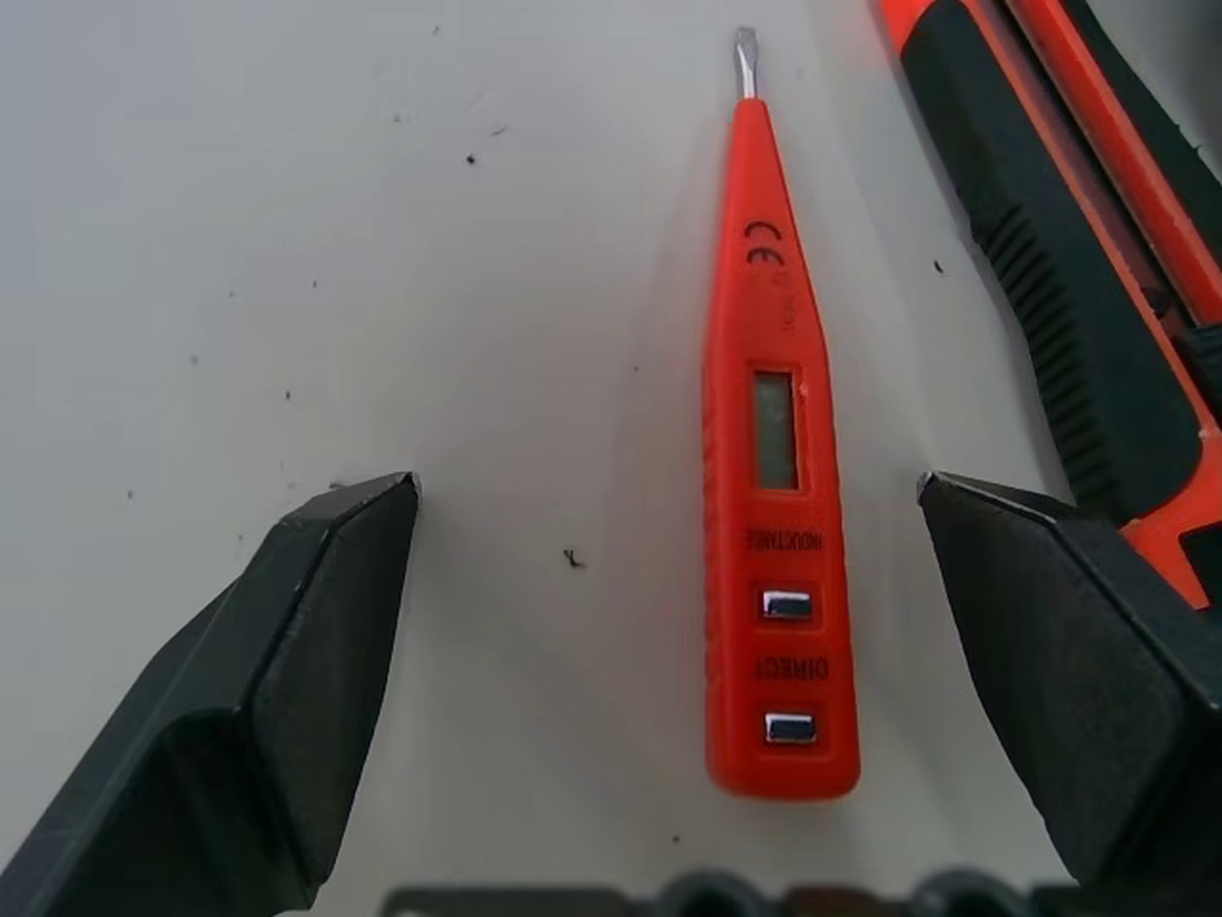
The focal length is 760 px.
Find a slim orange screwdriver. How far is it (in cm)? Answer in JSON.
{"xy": [778, 654], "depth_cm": 8.6}
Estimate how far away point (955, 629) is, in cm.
9.7
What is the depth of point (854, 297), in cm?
10.8
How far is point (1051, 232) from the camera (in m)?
0.103
